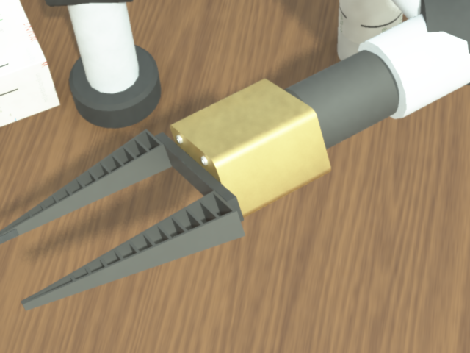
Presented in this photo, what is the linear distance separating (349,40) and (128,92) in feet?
0.705

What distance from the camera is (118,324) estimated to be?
0.853 m

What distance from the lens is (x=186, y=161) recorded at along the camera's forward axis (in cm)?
56.3

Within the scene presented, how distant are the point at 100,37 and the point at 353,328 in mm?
331

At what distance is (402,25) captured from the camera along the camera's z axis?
0.590 m

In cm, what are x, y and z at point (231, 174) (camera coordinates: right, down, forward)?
(-0.2, -0.1, 53.5)

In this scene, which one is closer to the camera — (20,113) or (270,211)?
(270,211)

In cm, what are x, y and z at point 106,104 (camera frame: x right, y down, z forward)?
(-12.0, -6.6, 94.3)

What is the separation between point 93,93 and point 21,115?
0.265 ft

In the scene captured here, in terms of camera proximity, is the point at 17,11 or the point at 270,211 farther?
the point at 17,11

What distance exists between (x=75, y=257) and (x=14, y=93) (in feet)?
0.570

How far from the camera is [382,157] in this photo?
3.070ft

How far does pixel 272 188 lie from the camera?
550mm

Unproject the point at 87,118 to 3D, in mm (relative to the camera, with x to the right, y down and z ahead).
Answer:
(-140, -55, 968)

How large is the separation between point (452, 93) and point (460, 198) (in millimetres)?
120

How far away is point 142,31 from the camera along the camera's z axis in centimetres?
104.0

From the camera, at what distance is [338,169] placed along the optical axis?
3.053ft

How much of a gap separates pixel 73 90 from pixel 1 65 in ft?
0.228

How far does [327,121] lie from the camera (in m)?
0.563

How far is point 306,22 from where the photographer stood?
40.75 inches
